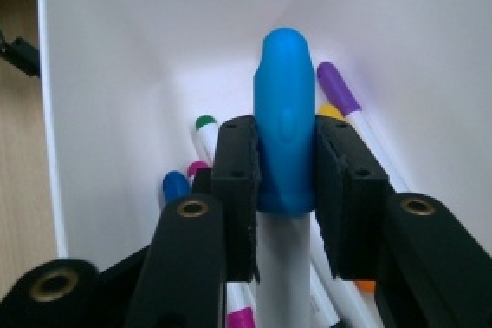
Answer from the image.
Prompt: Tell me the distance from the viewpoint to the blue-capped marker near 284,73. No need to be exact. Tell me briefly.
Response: The blue-capped marker near 284,73 appears at a camera distance of 0.10 m.

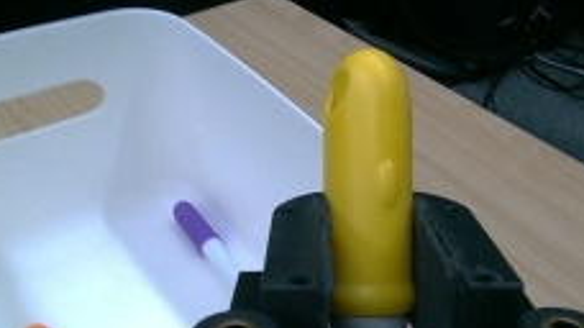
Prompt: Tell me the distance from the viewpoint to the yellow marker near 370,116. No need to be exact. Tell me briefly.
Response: The yellow marker near 370,116 appears at a camera distance of 0.10 m.

